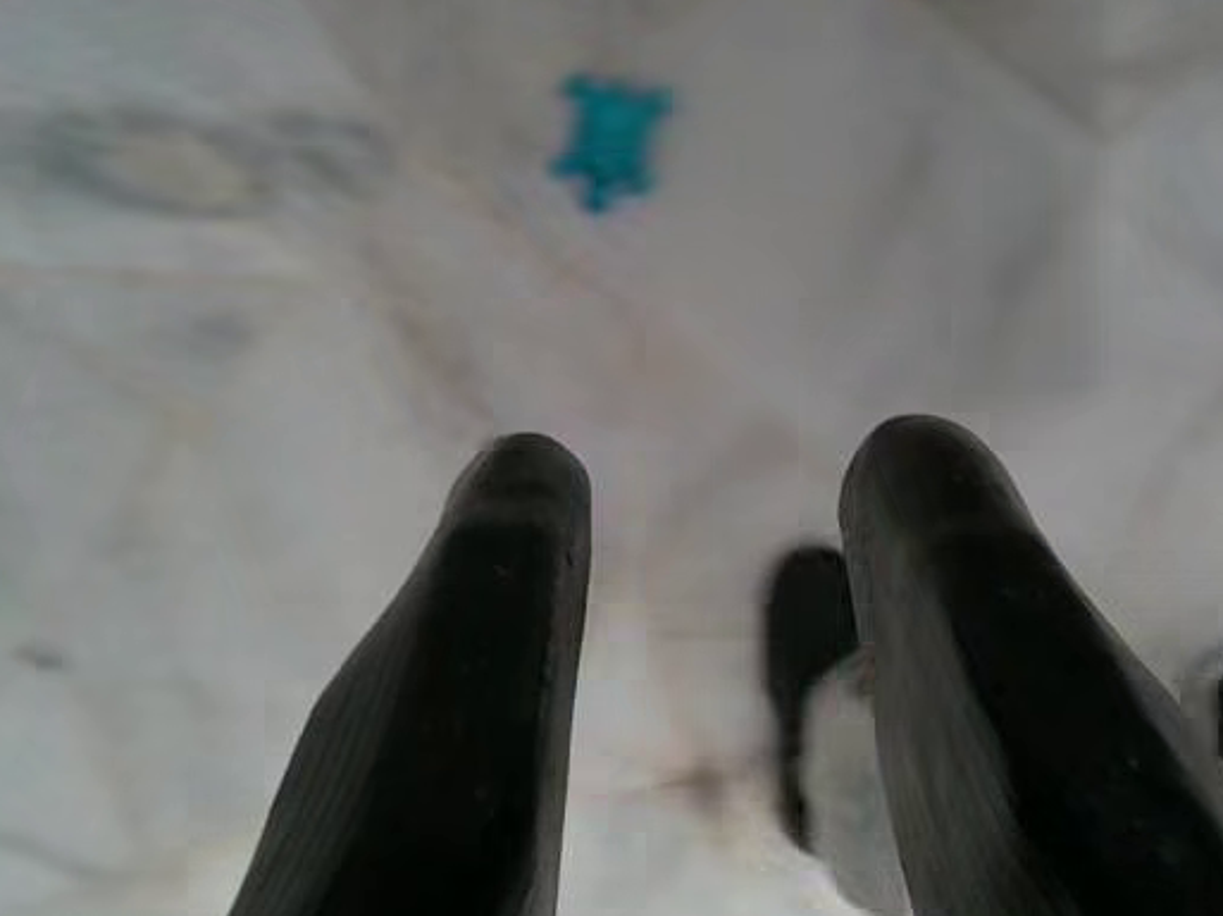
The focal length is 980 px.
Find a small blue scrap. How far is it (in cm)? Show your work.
Location: (611, 137)
Endpoints: (595, 214), (620, 80)
Apparent size = sqrt((620 - 595)^2 + (214 - 80)^2) = 136 px
True size ≈ 8.9 cm
Distance from the camera = focal length * true size / apparent size = 980 * 8.9 / 136 = 64.1 cm
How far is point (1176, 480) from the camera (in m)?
0.620
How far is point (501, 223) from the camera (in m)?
0.637
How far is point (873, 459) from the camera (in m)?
0.102
